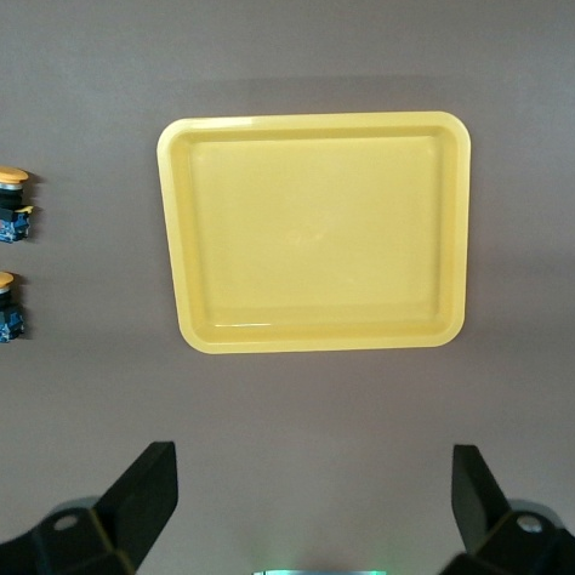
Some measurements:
**Question:** how far to strafe and how far to raise or lower to aim at the yellow tray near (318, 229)
Roughly is fine. Reply in plain English.
**Answer:** To aim the arm at the yellow tray, jog it 2 cm to the left and 8 cm up.

**Question:** What's the forward offset of the yellow tray from the fingertips along the tool axis? Roughly is fine. Reply in plain English.
**Answer:** In the gripper's forward direction, the gap from the tips to the yellow tray measures 39 cm.

